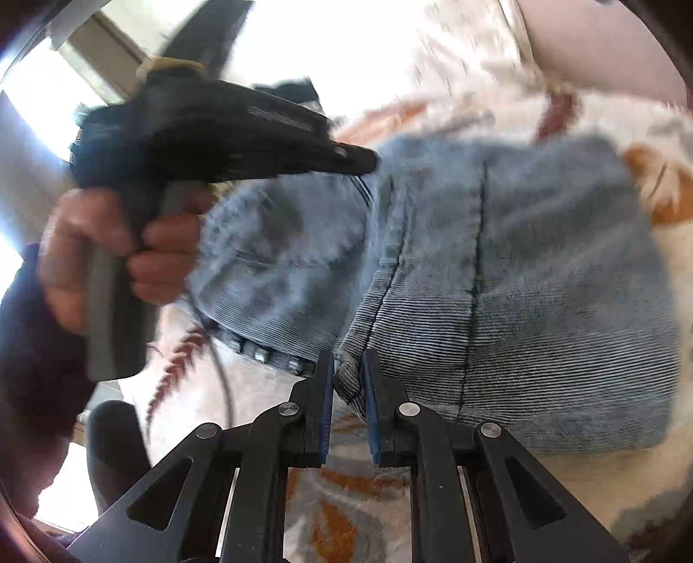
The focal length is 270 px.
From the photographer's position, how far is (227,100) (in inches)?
2.75

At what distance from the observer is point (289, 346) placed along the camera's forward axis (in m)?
0.166

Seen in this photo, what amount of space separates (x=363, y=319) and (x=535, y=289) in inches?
3.60

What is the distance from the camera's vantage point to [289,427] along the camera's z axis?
0.235 feet

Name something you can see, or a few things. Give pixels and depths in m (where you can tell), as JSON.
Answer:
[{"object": "jeans", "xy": [541, 269], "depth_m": 0.102}, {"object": "bright window", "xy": [52, 78]}]

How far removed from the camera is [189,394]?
0.751ft

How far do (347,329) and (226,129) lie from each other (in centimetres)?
12.5

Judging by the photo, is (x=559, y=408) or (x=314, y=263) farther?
(x=314, y=263)

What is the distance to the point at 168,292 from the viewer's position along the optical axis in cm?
10.8

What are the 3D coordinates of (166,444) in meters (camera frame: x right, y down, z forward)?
(-0.199, 0.174, 0.212)

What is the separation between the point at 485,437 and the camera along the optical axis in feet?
0.199

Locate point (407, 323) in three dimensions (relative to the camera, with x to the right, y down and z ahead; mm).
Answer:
(31, 17, 130)

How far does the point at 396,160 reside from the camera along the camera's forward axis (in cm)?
19.3

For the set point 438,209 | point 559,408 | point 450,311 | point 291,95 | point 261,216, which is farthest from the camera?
point 291,95

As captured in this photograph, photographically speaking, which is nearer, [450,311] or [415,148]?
[450,311]

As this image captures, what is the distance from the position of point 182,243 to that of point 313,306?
96 mm

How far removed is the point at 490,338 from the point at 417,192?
101 millimetres

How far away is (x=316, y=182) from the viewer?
0.762 ft
